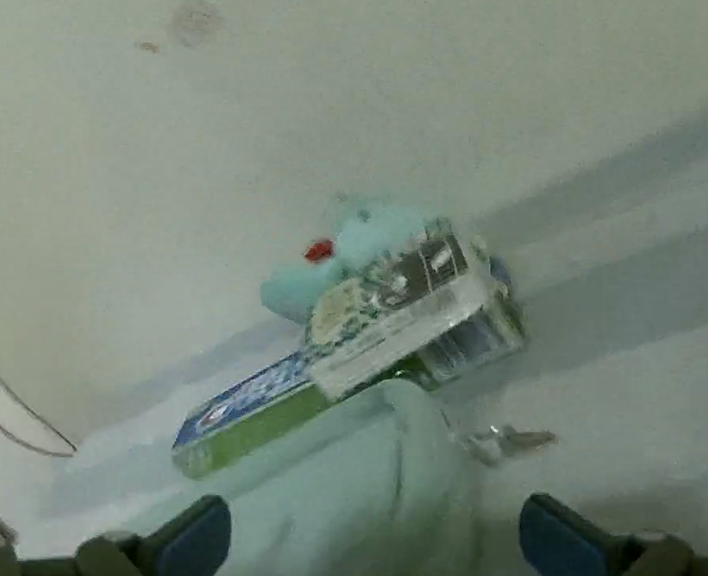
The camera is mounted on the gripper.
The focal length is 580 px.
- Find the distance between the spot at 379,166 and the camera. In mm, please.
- It's about 372mm away.
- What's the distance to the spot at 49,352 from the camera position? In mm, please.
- Maybe 588mm.
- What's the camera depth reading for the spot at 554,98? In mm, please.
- 309mm from the camera.
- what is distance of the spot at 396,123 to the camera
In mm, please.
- Somewhere near 350mm.
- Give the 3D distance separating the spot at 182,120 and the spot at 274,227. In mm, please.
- I'd say 103mm.
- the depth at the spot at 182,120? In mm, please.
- Roughly 393mm from the viewpoint.
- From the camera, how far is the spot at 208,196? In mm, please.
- Close to 428mm.
